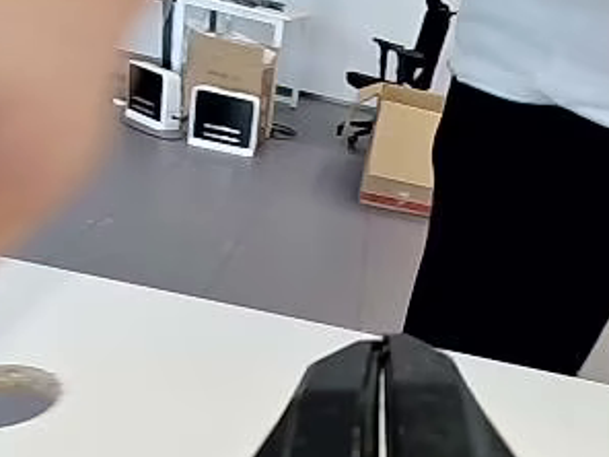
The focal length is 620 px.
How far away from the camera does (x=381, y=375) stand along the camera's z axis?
8.1 cm

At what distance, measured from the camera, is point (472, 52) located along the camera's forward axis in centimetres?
46.7

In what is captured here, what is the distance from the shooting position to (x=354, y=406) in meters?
0.07

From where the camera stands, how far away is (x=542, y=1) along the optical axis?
40.3cm

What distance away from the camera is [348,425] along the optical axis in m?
0.07

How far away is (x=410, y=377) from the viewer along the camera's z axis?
0.07 m

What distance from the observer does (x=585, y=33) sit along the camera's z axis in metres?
0.39

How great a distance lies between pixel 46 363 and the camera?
0.982 feet
